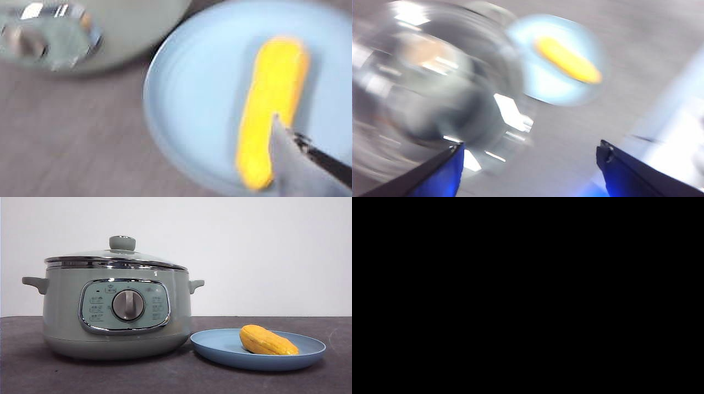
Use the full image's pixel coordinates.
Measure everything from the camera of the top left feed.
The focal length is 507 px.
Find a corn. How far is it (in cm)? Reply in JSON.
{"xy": [272, 106], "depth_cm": 39.4}
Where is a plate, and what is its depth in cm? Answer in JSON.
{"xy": [195, 101], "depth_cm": 45.0}
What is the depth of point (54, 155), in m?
0.458
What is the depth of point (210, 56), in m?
0.474
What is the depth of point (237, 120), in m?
0.429
